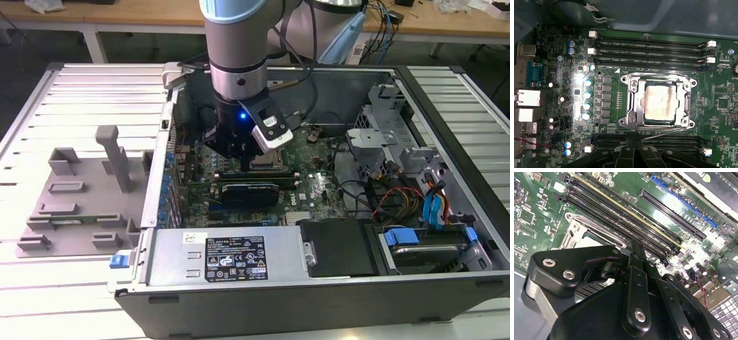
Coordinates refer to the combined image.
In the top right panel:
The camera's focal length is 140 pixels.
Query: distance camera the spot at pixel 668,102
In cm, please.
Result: around 17.9 centimeters
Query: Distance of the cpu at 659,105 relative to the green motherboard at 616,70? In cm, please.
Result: around 7.3 centimeters
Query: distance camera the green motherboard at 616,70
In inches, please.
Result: around 7.2 inches
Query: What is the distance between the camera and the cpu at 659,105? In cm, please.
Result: around 17.8 centimeters
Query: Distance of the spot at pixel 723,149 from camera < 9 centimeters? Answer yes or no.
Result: no
